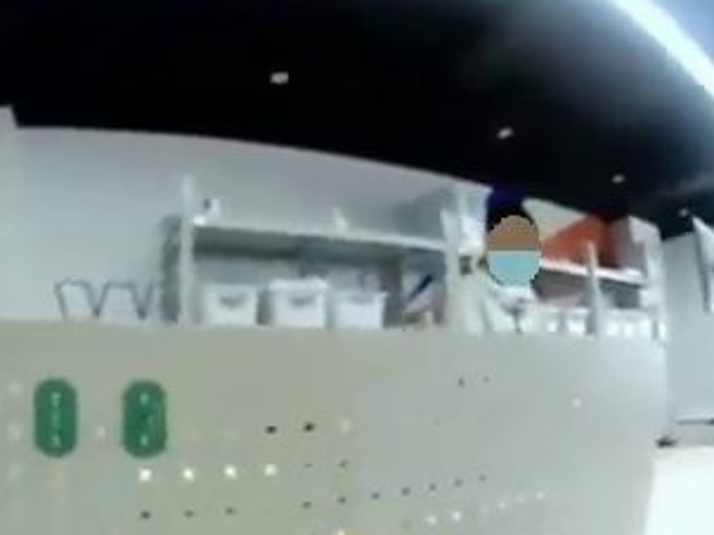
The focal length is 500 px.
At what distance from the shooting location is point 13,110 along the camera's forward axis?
2327 millimetres

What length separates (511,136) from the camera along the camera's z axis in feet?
11.083

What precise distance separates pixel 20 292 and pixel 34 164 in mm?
776

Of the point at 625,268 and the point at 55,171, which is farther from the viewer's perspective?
the point at 625,268

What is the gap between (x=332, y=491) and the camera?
1.006 feet

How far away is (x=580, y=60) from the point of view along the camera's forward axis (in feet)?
8.728

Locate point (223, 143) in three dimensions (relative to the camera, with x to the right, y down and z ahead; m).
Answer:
(-0.814, -0.799, 3.049)

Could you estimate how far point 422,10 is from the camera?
7.477 ft

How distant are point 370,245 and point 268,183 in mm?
825

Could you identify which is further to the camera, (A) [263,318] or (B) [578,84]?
(B) [578,84]

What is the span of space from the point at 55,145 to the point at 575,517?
9.955ft

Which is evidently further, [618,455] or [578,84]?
[578,84]

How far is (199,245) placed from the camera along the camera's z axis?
2.505 meters

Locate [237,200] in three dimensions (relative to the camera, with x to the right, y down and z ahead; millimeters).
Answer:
(-721, -420, 3018)

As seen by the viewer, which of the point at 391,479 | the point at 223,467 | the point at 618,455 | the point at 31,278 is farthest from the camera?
the point at 31,278

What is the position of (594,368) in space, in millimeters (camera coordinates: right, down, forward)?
(248, 91, 466)

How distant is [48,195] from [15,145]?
38.8cm

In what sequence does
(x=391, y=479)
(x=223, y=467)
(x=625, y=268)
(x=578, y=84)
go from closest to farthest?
(x=223, y=467) < (x=391, y=479) < (x=578, y=84) < (x=625, y=268)

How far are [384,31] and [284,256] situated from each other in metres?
1.382

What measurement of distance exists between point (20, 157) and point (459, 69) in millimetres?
2592

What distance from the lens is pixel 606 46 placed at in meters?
2.537

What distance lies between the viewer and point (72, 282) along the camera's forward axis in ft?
7.931

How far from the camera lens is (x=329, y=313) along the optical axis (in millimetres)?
2422
